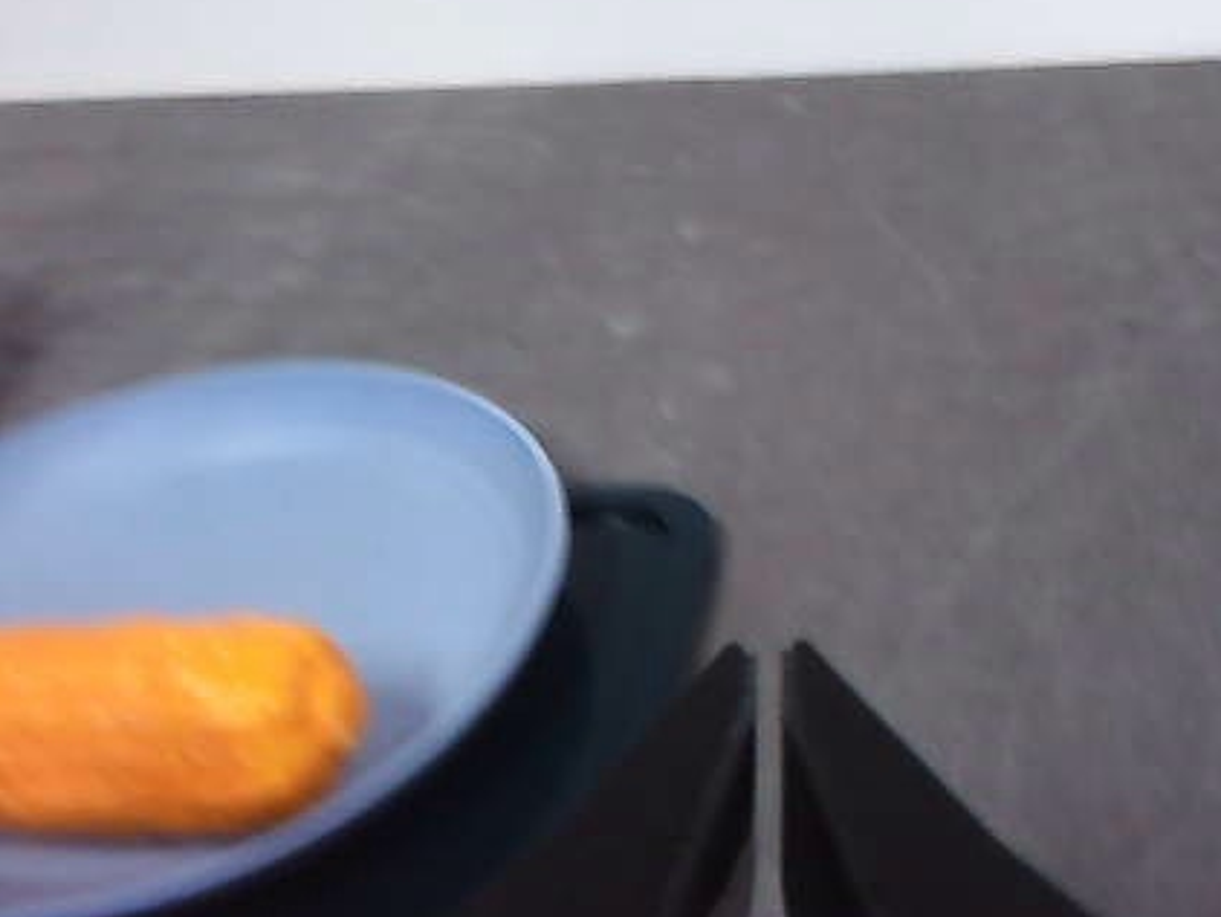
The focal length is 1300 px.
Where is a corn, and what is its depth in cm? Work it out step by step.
Location: (131, 727)
Edge pixels: (89, 626), (89, 834)
Apparent size = 834 − 626 = 208 px
Physical size ≈ 4.3 cm
Depth = focal length × physical size / apparent size = 1300 × 4.3 / 208 = 26.9 cm
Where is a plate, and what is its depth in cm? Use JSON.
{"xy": [363, 501], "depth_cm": 38.9}
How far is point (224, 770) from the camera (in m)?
0.268
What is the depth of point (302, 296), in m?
0.530
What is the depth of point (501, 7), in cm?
71.4
